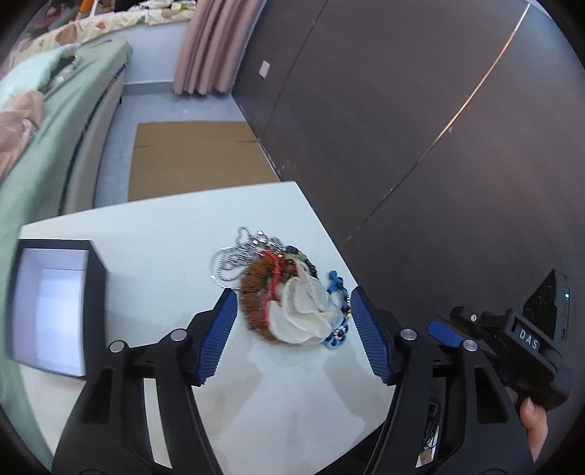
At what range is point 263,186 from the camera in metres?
0.333

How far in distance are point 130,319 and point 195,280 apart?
8.4cm

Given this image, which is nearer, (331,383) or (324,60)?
(331,383)

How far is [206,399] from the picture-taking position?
15.3 centimetres

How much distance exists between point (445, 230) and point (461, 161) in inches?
7.08

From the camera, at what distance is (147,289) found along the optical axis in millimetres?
189

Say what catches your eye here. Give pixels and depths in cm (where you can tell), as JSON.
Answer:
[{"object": "white table", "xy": [183, 234], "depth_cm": 24.2}, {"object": "silver chain", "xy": [234, 256]}, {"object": "dark wood wall panel", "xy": [402, 110], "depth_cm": 50.4}, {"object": "green bed", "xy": [55, 121]}, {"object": "open black box", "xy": [55, 303]}]

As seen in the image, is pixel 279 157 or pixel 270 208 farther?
pixel 279 157

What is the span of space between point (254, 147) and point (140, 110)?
0.811 m

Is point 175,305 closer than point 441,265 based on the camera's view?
Yes

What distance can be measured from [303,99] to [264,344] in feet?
3.049

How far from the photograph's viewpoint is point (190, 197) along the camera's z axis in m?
0.273

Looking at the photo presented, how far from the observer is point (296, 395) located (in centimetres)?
18.5

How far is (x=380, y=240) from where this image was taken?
653 millimetres

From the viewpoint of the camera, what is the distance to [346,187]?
0.740 m

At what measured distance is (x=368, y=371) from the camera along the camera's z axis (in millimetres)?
222

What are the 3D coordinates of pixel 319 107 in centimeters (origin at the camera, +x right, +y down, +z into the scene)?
(10.2, -49.3, 76.8)

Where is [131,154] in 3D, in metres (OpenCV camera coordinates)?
(-0.758, -0.380, 0.809)
